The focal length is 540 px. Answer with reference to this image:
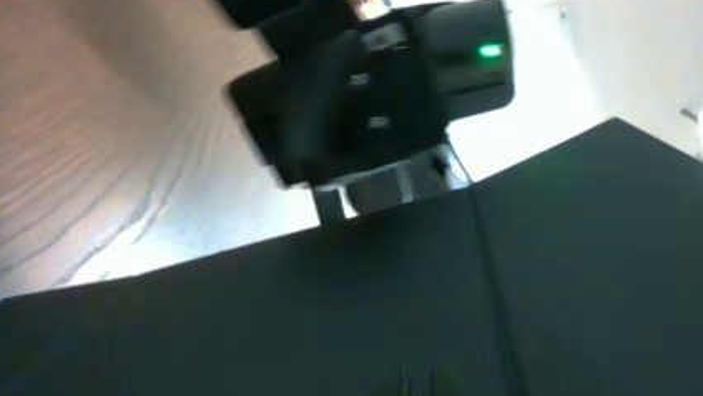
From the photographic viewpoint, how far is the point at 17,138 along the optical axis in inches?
13.83

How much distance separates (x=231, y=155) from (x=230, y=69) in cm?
12.2

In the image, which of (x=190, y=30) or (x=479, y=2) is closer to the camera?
(x=479, y=2)

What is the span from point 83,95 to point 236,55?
1.170 ft

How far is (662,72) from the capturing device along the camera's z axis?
2.74m

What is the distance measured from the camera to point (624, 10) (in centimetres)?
261.4

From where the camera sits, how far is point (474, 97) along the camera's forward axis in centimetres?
33.0

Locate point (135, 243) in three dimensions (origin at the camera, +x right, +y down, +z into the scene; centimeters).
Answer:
(-17.2, 3.7, 45.6)

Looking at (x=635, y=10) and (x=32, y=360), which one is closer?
(x=32, y=360)

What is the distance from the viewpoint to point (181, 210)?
0.54 m

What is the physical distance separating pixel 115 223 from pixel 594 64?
9.176 feet

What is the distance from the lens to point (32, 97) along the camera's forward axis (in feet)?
1.21

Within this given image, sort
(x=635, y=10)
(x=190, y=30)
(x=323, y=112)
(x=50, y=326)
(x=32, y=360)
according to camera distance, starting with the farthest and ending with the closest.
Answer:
(x=635, y=10) > (x=190, y=30) > (x=50, y=326) > (x=32, y=360) > (x=323, y=112)

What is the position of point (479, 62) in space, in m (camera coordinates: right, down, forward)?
(0.077, -0.082, 0.319)

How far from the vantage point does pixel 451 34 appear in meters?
0.32

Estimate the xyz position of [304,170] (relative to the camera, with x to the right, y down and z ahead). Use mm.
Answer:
(-17, -10, 206)

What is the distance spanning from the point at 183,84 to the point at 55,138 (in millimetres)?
214

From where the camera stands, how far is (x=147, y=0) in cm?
53.6

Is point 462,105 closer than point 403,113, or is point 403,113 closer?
point 403,113

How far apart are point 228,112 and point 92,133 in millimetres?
281

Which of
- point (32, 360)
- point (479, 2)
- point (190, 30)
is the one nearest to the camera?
point (32, 360)

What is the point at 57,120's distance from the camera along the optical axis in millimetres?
388

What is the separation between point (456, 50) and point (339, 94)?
117mm
